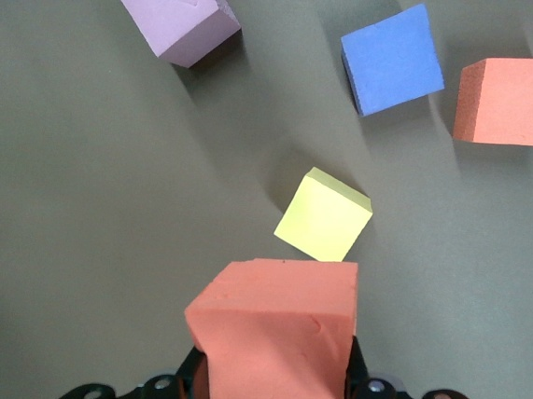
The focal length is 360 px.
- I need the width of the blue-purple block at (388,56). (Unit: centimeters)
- around 6.3 cm
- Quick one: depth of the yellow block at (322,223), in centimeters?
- around 30.4 cm
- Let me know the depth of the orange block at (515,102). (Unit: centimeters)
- around 25.8 cm
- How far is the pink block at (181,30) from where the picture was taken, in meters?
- around 0.274 m
